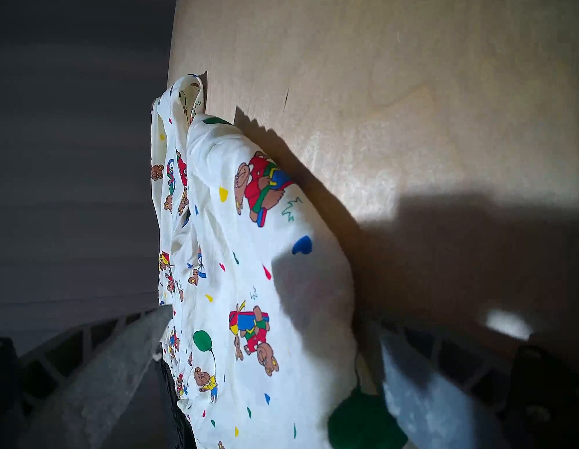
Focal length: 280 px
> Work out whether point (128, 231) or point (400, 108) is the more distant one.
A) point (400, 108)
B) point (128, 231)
B)
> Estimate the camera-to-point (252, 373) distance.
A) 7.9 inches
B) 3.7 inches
A)
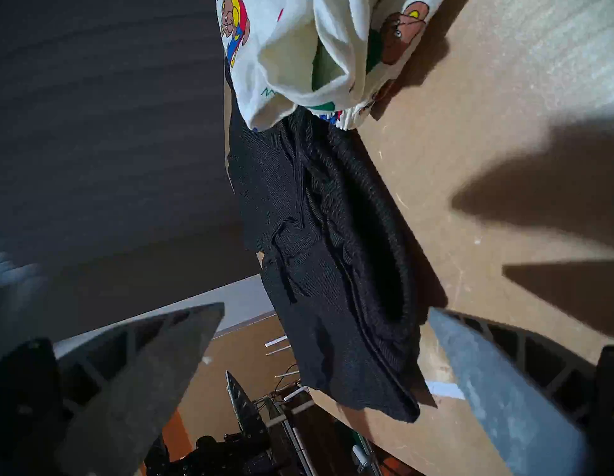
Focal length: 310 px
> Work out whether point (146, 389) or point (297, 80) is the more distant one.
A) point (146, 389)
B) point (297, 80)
B)
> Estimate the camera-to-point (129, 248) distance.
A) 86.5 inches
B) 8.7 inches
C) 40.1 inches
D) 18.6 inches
A)
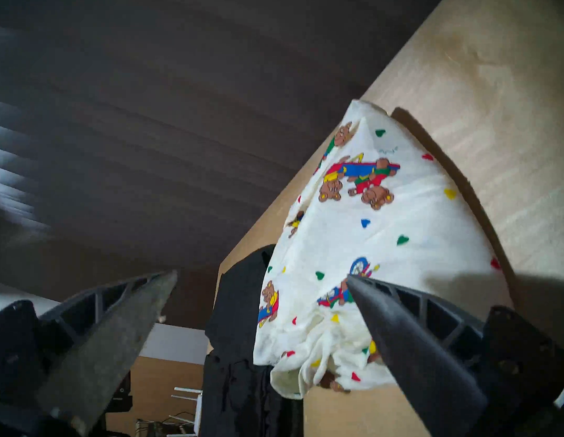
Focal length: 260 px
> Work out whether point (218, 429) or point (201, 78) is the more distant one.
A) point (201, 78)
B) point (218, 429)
A)
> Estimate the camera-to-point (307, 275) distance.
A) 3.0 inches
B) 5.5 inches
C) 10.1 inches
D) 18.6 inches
C)
